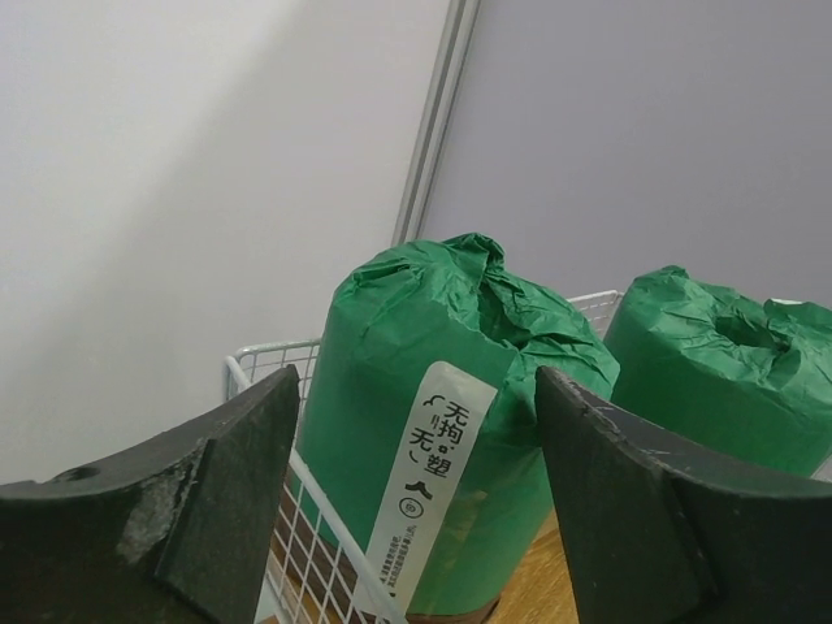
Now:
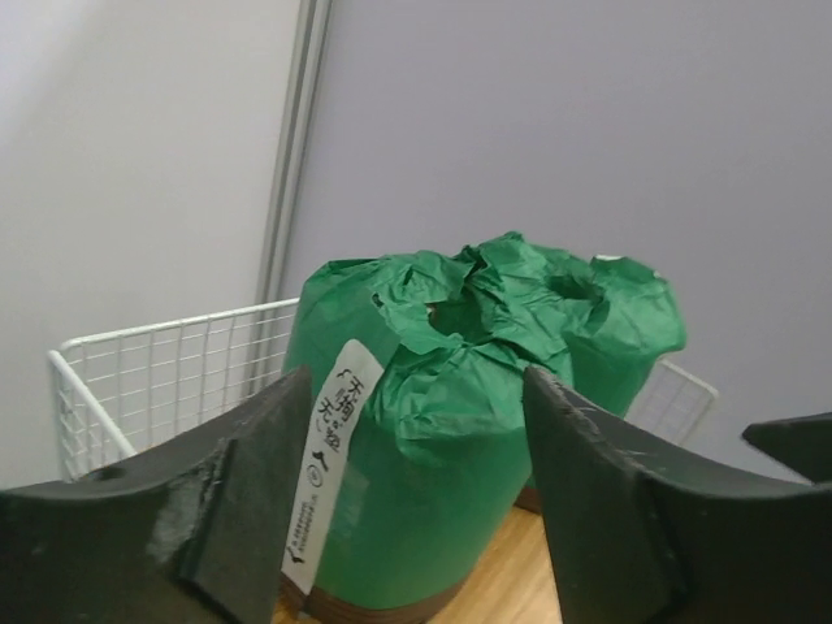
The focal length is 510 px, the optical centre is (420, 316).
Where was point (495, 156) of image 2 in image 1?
[632, 186]
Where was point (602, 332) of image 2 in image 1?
[791, 385]
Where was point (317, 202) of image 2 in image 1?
[440, 227]
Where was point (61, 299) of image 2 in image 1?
[209, 308]
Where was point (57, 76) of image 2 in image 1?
[229, 108]
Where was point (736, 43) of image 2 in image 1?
out of view
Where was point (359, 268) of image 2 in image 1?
moved
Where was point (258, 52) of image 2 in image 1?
[397, 83]
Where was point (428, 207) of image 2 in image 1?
[554, 236]
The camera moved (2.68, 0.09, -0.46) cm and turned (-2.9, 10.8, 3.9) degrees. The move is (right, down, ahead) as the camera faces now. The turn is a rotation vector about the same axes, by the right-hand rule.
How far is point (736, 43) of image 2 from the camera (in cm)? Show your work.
Match in image 1: out of view, so can't triangulate
Depth by eye ≈ 44.7 cm
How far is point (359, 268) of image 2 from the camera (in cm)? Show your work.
Match in image 1: it moved, so can't triangulate
Depth by eye ≈ 18.8 cm
